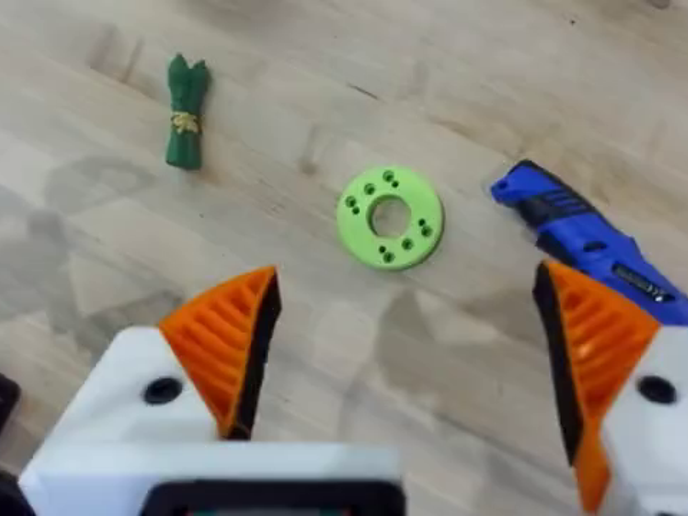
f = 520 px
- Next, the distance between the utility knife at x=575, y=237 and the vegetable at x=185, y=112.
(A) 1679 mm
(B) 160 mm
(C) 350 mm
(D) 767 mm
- (C)
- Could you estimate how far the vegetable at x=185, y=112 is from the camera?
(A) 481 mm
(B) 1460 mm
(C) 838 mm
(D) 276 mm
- (A)
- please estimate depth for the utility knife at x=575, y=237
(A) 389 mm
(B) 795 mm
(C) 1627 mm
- (A)
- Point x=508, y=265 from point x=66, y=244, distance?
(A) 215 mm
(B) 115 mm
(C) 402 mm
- (C)
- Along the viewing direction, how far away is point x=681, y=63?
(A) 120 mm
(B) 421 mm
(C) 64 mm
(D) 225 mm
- (B)
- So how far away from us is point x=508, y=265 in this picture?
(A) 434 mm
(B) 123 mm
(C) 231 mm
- (A)
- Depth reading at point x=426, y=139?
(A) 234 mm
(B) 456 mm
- (B)
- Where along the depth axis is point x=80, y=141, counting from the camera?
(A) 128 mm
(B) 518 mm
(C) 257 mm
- (B)
